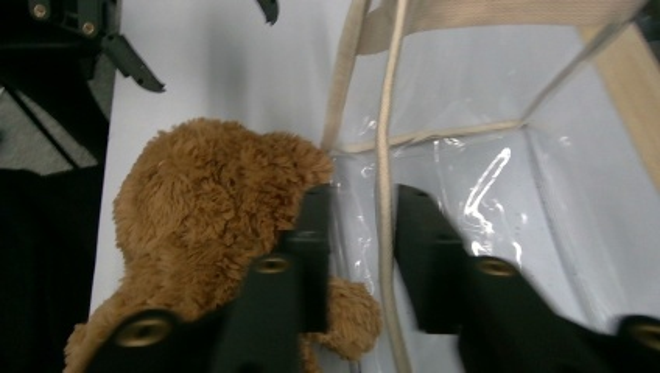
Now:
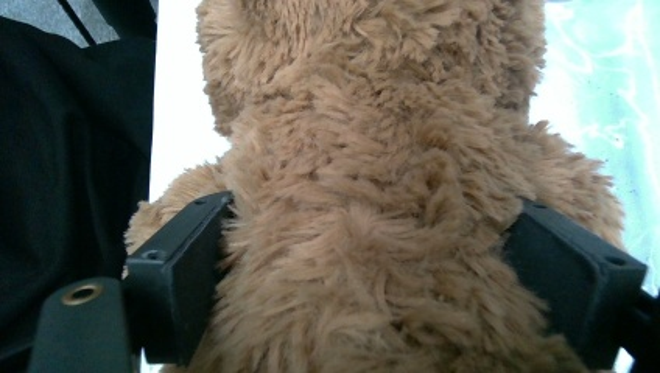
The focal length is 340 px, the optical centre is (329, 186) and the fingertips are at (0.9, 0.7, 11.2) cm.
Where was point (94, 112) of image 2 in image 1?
[57, 237]
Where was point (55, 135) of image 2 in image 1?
[25, 262]
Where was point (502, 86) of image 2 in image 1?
[273, 241]
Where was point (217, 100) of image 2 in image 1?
[124, 251]
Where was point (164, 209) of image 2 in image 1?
[88, 330]
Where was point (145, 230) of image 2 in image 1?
[75, 347]
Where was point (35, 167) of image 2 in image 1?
[7, 288]
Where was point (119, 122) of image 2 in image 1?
[74, 240]
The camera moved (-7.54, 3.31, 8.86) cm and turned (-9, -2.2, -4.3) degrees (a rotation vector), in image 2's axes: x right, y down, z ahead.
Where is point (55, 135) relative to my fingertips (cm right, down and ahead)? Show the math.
Match in image 1: (25, 262)
Lens distortion: small
Corrected for the turn = (25, 262) rotated by (9, 2.2, 4.3) degrees = (50, 185)
Disparity in y = 185 - 135 = 50 px
Pixels from centre = 185 - 186 = -1 px
Depth = (focal length * move down - pixels from centre * move ahead) / disparity = (340 * 3.31 - (-1) * 8.86) / 50 = (1125.4 - (-8.86)) / 50 = 1134.26 / 50 = 22.7 cm
Right of the camera: about -18.5 cm
Down from the camera: about -3.4 cm
Offset = (right, down, depth) - fingertips = (-18.5, -3.4, 22.7) - (0.9, 0.7, 11.2) = (-19.4, -4.1, 11.5) cm
Is that point where the fingertips would close? no
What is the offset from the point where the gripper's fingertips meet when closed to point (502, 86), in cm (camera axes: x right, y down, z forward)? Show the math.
Match in image 1: (273, 241)
Lens distortion: small
Corrected for the turn = (273, 241) rotated by (9, 2.2, 4.3) degrees = (285, 183)
Disparity in x = 285 - 502 = -217 px
Pixels from centre = 285 - 329 = -44 px
Depth = (focal length * move right - pixels from centre * move ahead) / disparity = (340 * (-7.54) - (-44) * 8.86) / (-217) = (-2563.6 - (-389.84)) / (-217) = -2173.76 / (-217) = 10.0 cm
Right of the camera = (x - centre x) * depth / focal length = (502 - 329) * 10.0 / 340 = 5.1 cm
Down from the camera = (y - centre y) * depth / focal length = (86 - 186) * 10.0 / 340 = -2.9 cm
Offset = (right, down, depth) - fingertips = (5.1, -2.9, 10.0) - (0.9, 0.7, 11.2) = (4.2, -3.6, -1.2) cm
Is that point where the fingertips would close? no
